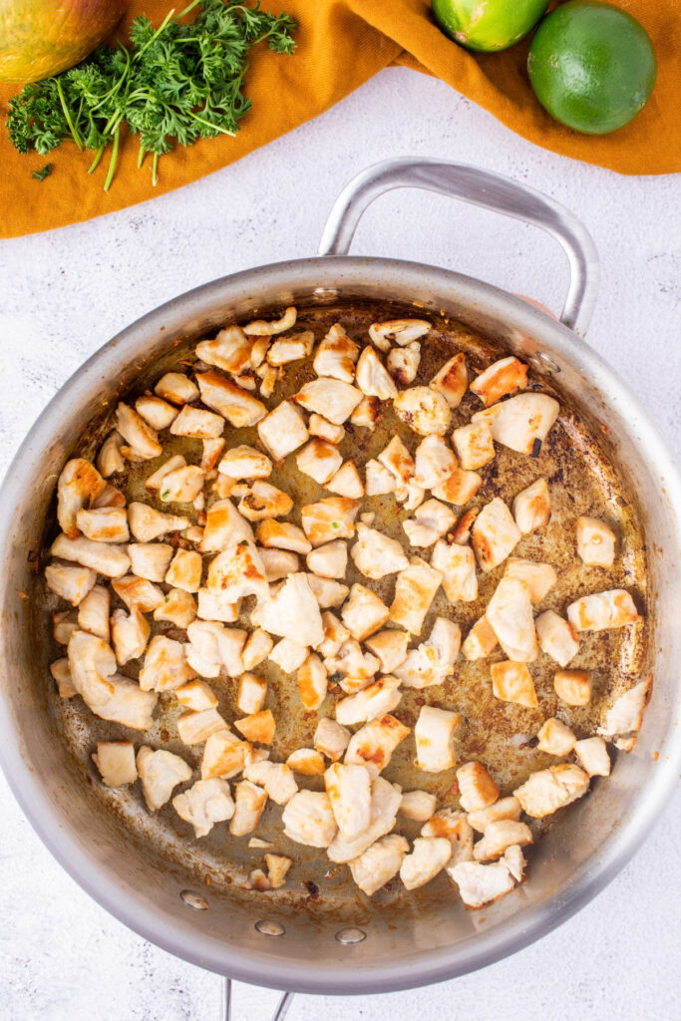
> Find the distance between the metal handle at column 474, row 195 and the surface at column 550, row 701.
22.5 centimeters
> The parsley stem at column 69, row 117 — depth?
47.0 centimeters
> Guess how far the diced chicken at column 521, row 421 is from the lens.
48.5 centimeters
